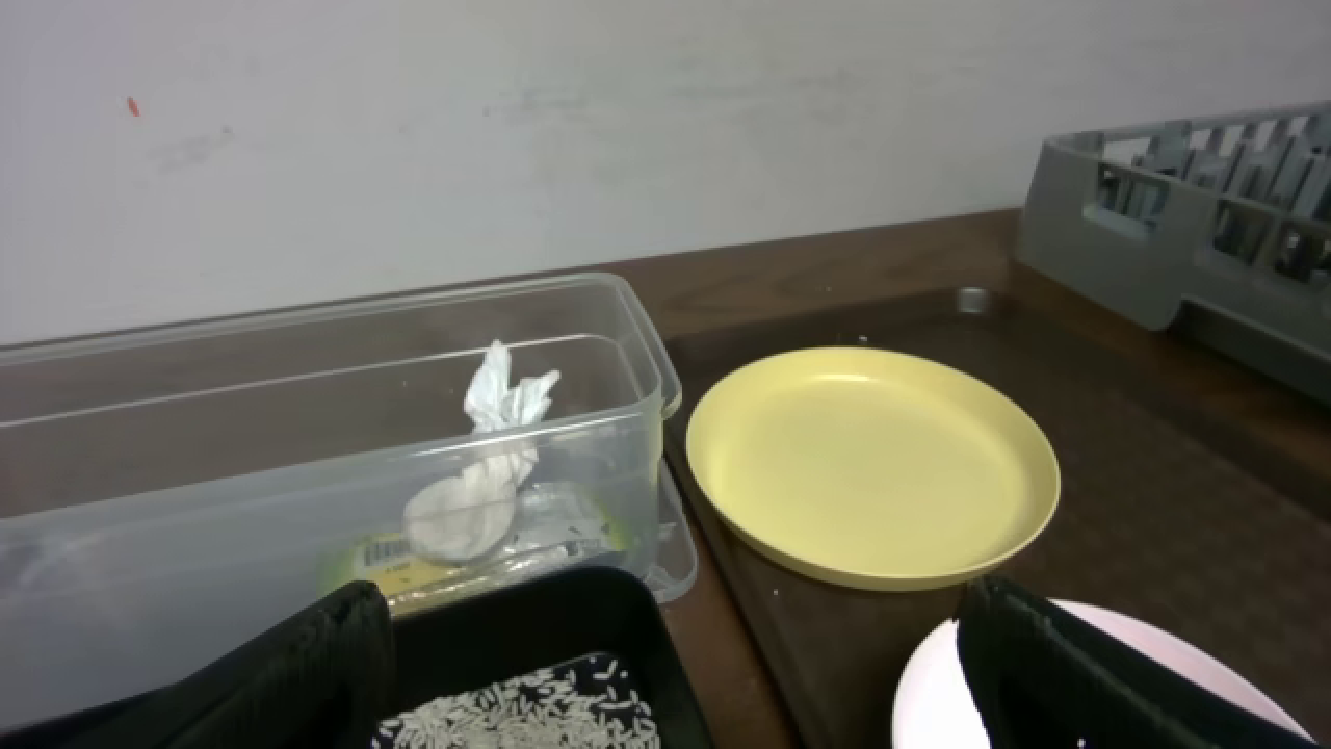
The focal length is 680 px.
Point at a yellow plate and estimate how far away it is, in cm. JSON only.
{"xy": [876, 469], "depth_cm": 35.8}
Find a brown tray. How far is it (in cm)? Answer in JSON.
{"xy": [1186, 541], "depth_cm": 31.1}
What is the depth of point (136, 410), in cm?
31.6
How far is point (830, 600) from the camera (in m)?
0.29
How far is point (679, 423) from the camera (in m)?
0.40
